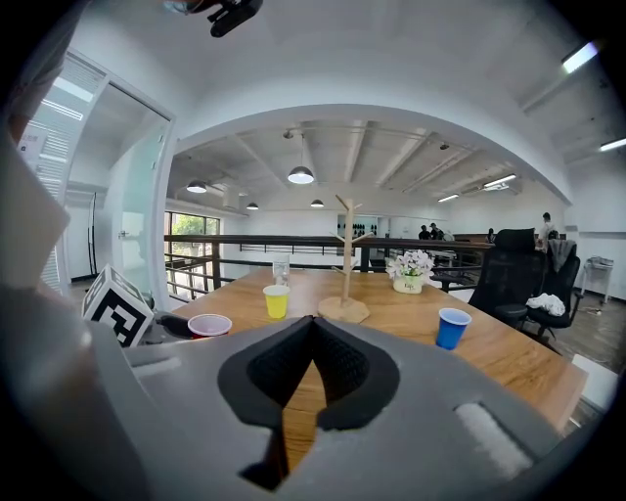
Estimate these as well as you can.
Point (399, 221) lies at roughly 678.1cm from the camera.
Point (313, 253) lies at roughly 739.4cm from the camera.
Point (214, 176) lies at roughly 458.6cm from the camera.
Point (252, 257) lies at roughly 768.4cm from the camera.
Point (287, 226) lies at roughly 728.9cm from the camera.
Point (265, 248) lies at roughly 751.1cm from the camera.
